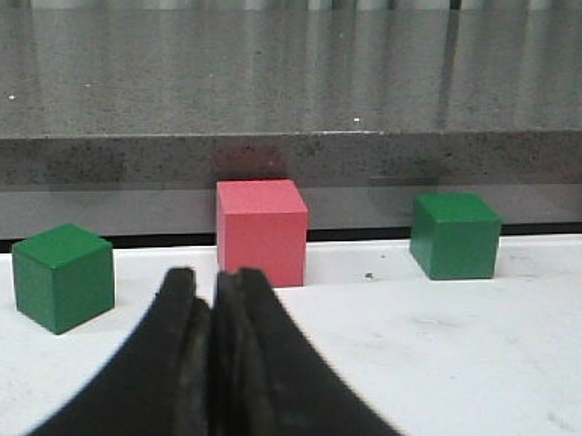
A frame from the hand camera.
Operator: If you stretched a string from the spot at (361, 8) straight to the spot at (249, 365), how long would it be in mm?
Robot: Around 1165 millimetres
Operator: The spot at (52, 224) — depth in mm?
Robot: Around 577 millimetres
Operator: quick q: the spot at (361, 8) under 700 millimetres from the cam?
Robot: No
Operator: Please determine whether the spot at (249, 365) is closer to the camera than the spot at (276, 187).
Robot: Yes
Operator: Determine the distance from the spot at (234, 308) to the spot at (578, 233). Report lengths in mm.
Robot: Around 609 millimetres
